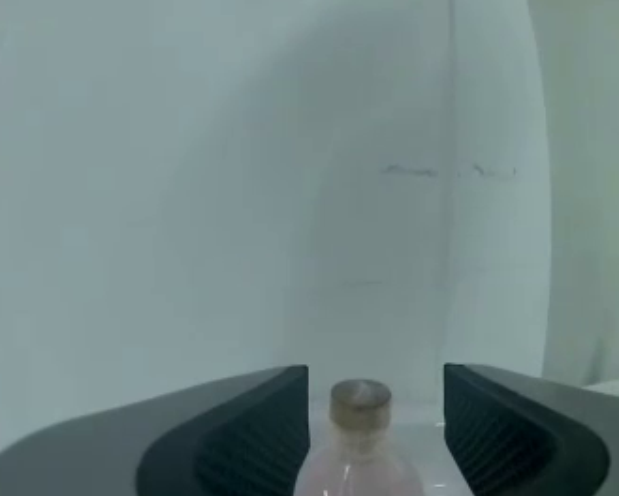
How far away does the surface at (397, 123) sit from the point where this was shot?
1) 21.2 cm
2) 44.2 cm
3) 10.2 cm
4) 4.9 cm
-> 1) 21.2 cm
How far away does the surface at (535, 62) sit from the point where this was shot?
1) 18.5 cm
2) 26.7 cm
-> 1) 18.5 cm
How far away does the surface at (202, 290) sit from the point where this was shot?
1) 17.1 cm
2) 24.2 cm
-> 2) 24.2 cm
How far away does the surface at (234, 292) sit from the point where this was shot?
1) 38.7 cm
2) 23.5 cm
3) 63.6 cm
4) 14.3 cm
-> 2) 23.5 cm
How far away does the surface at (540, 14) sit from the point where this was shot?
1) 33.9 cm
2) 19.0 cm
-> 1) 33.9 cm
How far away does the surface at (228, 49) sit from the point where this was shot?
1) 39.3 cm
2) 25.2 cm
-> 2) 25.2 cm
